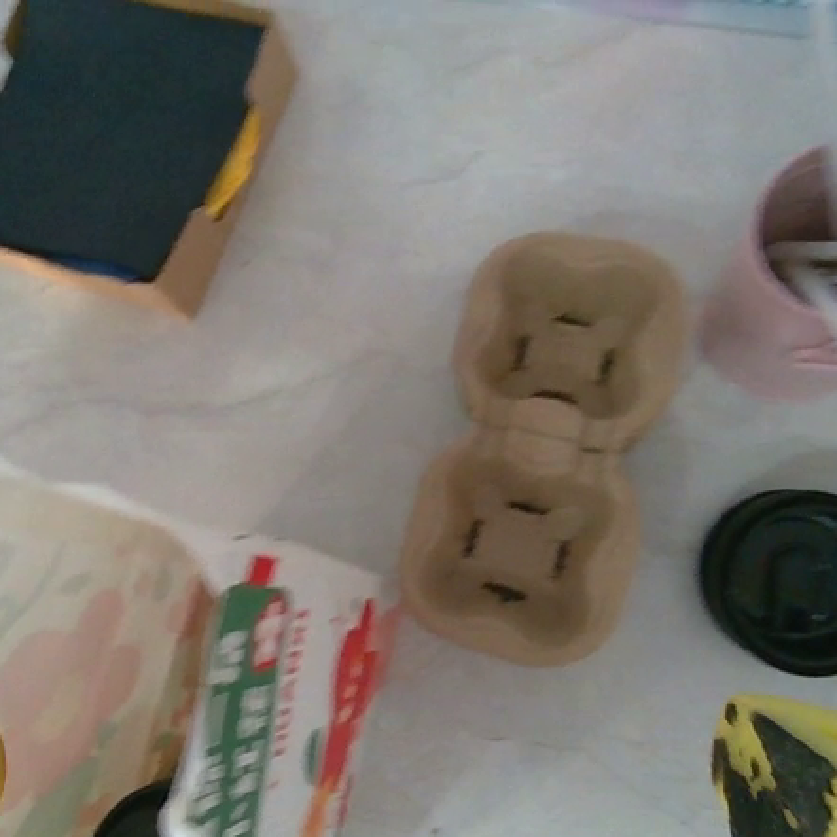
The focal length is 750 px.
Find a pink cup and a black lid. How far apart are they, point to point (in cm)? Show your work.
Pink cup: pixel (765, 339), depth ≈ 36.1 cm
Black lid: pixel (800, 570), depth ≈ 37.6 cm
Offset in the image plane ≈ 11.8 cm
Depth offset = 37.6 − 36.1 = 1.5 cm
Straight-line distance = √(offset in the image plane² + depth offset²) = √(11.8² + 1.5²) = 11.9 cm
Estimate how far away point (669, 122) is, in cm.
47.2
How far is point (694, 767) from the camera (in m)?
0.39
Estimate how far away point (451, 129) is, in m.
0.51
